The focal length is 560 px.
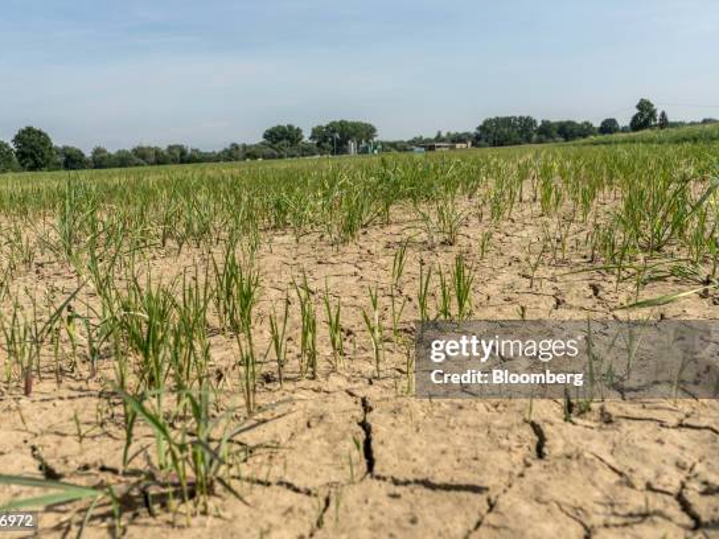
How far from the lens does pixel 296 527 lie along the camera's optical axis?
1.00 m

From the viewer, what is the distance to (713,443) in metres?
1.22

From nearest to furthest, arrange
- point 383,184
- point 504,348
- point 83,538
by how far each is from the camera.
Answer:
point 83,538, point 504,348, point 383,184

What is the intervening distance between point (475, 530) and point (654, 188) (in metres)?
2.91

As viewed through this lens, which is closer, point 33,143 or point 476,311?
point 476,311

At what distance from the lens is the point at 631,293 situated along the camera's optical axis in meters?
2.09

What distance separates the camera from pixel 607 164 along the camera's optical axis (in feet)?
17.0

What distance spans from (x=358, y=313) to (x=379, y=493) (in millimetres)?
1019

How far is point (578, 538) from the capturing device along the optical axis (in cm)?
96

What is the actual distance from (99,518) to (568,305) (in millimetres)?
1636

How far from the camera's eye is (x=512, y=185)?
4.29 meters

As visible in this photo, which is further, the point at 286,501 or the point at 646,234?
the point at 646,234

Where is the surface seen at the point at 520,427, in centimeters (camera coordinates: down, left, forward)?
(37, -37, 131)

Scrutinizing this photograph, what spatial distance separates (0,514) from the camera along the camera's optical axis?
1005 mm

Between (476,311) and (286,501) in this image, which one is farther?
(476,311)

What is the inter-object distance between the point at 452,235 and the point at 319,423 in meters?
1.76

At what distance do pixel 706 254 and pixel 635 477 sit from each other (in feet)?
5.60

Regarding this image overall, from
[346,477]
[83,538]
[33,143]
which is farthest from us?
[33,143]

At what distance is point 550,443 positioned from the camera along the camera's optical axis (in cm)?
124

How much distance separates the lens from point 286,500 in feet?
3.52

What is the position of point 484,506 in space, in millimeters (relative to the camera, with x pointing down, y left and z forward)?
(441, -232, 1045)

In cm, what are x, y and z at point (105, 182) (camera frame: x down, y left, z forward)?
(-111, 326, 704)

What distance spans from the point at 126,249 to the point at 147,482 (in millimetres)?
2199
